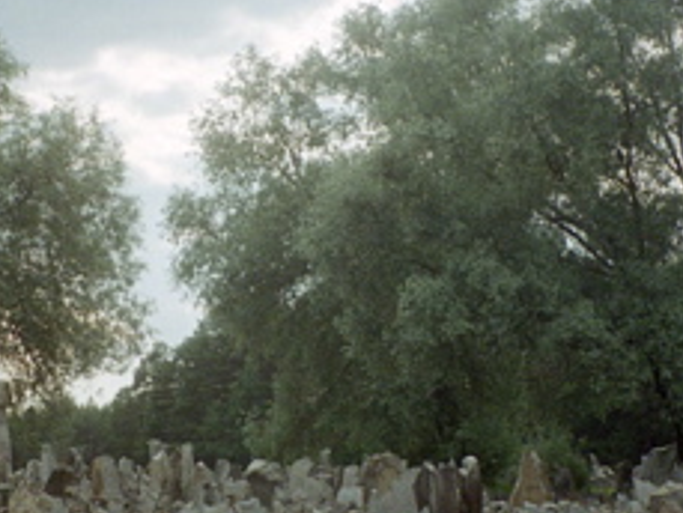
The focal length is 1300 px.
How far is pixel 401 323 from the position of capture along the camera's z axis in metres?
24.6

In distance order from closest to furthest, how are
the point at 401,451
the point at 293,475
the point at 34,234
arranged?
the point at 293,475 < the point at 34,234 < the point at 401,451

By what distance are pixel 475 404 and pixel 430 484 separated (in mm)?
10299

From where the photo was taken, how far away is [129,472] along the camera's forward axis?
20425 mm

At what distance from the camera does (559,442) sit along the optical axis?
25.3m

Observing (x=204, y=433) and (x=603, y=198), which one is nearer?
(x=603, y=198)

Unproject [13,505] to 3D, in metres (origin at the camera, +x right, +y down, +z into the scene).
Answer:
(-3.49, 2.64, 13.42)

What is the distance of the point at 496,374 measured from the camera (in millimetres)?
25549

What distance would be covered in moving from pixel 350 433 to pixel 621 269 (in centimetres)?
773

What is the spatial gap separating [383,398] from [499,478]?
316cm

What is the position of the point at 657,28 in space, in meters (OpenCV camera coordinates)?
(5.88, -4.22, 25.78)

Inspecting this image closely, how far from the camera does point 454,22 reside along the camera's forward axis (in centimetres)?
2927

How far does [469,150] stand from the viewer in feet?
85.8

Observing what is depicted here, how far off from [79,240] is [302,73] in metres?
12.3

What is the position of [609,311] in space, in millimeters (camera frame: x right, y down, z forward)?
(4954, 1068, 24815)

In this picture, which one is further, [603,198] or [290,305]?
[290,305]

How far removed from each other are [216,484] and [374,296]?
8357 mm

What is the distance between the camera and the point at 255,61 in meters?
34.5

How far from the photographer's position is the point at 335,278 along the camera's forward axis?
27.0 meters

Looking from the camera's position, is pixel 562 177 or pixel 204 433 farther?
pixel 204 433

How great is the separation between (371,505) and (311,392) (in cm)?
1517

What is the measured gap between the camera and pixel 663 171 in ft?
87.7

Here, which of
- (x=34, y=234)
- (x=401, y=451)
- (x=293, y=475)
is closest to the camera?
(x=293, y=475)
